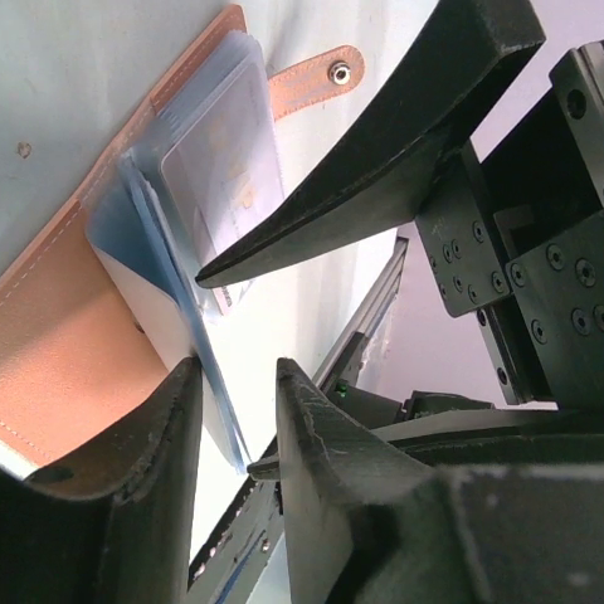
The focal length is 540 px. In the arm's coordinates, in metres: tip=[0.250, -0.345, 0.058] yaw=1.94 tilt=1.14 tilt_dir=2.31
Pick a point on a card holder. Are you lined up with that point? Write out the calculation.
Card holder: pixel (45, 365)
Where the gripper would land, going straight down: (237, 368)
Offset right in the picture ≈ -0.020 m
Offset up in the picture ≈ -0.003 m
Picture right, in the arm's axes = (cos(yaw), sin(yaw)) = (cos(1.94), sin(1.94)) = (-0.361, 0.933)
Picture up, in the arm's axes = (-sin(yaw), cos(yaw)) = (-0.933, -0.361)
Move = offset right · picture right + offset up · picture up = -0.020 · (-0.361, 0.933) + (-0.003) · (-0.933, -0.361) = (0.010, -0.018) m
New position = tip + move = (0.250, -0.345) + (0.010, -0.018) = (0.260, -0.363) m
Length of the move = √(0.010² + (-0.018)²) = 0.021 m
Lined up (within 0.02 m)? 0.021 ≥ 0.02, so no
